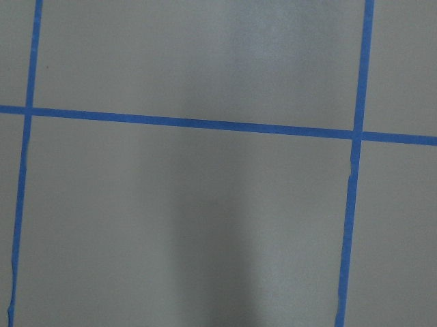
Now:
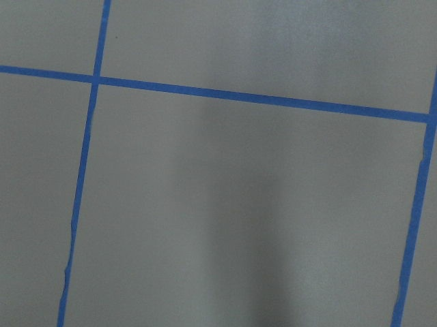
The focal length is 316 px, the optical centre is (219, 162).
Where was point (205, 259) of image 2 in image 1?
[153, 287]
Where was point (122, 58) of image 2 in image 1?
[55, 88]
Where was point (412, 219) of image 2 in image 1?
[347, 230]
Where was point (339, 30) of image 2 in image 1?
[268, 54]
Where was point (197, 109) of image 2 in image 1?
[136, 136]
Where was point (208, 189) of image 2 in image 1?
[152, 217]
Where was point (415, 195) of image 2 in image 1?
[348, 208]
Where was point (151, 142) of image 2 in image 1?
[90, 173]
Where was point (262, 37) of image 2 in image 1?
[195, 63]
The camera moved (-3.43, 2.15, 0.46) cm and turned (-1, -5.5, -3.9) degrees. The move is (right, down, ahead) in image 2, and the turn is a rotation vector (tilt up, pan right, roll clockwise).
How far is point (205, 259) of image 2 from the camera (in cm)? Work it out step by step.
In image 1: (153, 287)
Lens distortion: small
With the camera's turn undone = (153, 287) rotated by (1, 5.5, 3.9) degrees = (177, 275)
Disparity in x = 177 − 205 = -28 px
Pixels from centre = 177 − 219 = -42 px
Depth = (focal length × move right − pixels from centre × move ahead) ÷ disparity = (316 × (-3.43) − (-42) × 0.46) ÷ (-28) = (-1083.88 − (-19.32)) ÷ (-28) = -1064.56 ÷ (-28) = 38.0 cm
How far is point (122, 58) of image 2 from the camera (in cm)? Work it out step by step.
In image 1: (55, 88)
Lens distortion: small
With the camera's turn undone = (55, 88) rotated by (1, 5.5, 3.9) degrees = (96, 76)
Disparity in x = 96 − 122 = -26 px
Pixels from centre = 96 − 219 = -123 px
Depth = (focal length × move right − pixels from centre × move ahead) ÷ disparity = (316 × (-3.43) − (-123) × 0.46) ÷ (-26) = (-1083.88 − (-56.58)) ÷ (-26) = -1027.3 ÷ (-26) = 39.5 cm
